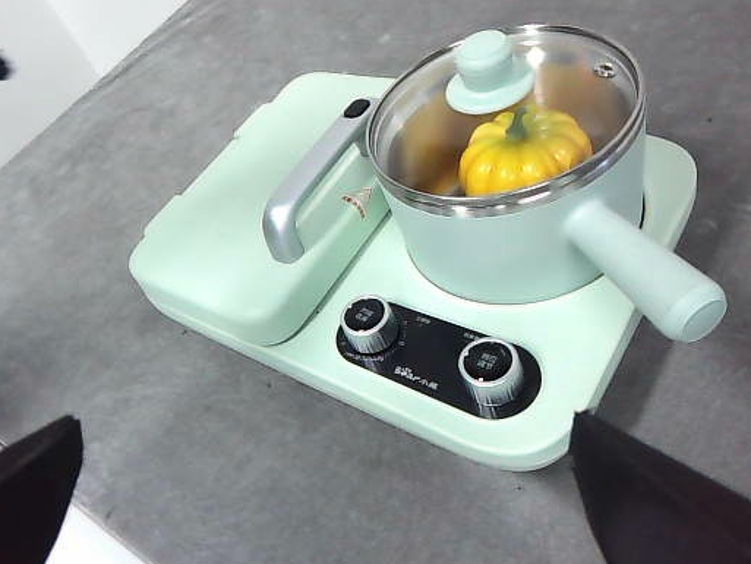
Operator: Straight-line check: does the yellow pumpkin lie more than 0.2 m from the fingertips? True or false?
Robot: true
Operator: which way to slide the lid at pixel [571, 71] so it lines up with the gripper, left or right in the photo?
Robot: left
